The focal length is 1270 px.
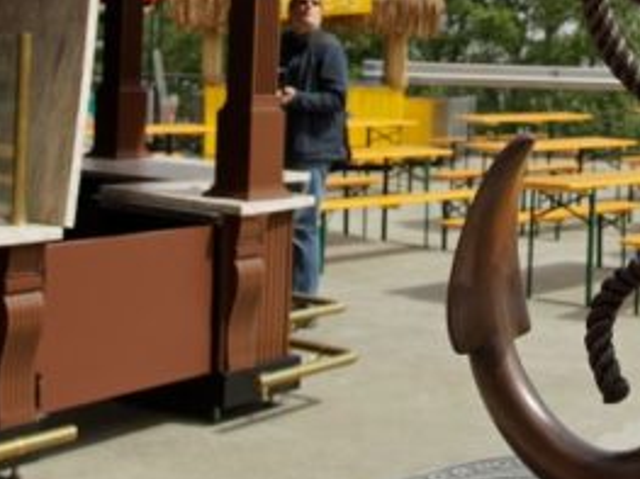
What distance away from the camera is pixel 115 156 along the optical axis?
807cm

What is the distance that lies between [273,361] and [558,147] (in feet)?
26.4

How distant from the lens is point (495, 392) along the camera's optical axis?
232 cm

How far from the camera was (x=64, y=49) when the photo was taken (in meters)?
5.32

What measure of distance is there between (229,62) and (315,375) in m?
1.83

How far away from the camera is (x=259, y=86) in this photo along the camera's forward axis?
6252mm

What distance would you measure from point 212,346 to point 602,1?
4464 mm

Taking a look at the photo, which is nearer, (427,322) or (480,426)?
(480,426)

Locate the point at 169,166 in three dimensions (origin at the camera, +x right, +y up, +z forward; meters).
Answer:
(-0.87, 0.44, 7.78)

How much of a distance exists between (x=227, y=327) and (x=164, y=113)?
16468 millimetres

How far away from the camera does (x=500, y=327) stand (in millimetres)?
2308

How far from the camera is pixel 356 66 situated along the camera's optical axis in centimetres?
3425

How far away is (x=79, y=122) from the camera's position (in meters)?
5.23

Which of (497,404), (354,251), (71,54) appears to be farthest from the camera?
(354,251)

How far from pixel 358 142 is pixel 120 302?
11.1 meters

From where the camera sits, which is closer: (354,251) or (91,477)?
(91,477)

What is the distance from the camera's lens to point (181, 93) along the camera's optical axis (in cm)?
2511

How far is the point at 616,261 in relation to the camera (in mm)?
11345

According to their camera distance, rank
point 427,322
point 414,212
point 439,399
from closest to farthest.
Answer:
1. point 439,399
2. point 427,322
3. point 414,212

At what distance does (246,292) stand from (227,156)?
0.67 metres

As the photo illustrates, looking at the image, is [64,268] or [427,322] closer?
[64,268]

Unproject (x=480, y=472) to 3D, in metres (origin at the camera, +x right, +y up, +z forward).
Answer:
(0.36, -0.52, 2.86)

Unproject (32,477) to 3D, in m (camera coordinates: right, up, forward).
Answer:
(-1.14, -0.96, 5.58)
